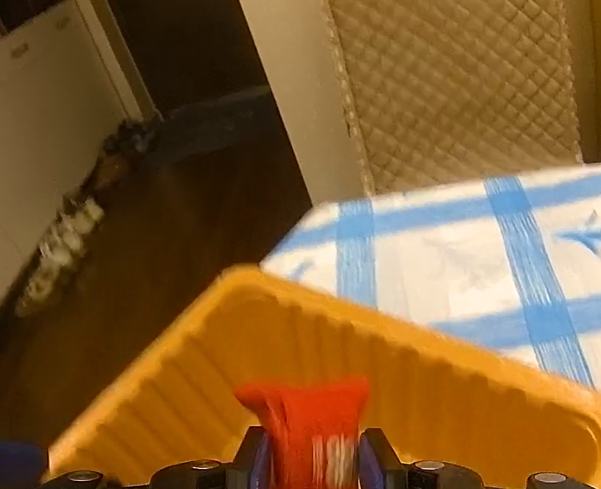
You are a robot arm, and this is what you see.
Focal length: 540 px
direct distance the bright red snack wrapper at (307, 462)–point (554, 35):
96 centimeters
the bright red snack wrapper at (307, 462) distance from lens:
13 centimeters
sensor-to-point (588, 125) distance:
114 centimeters
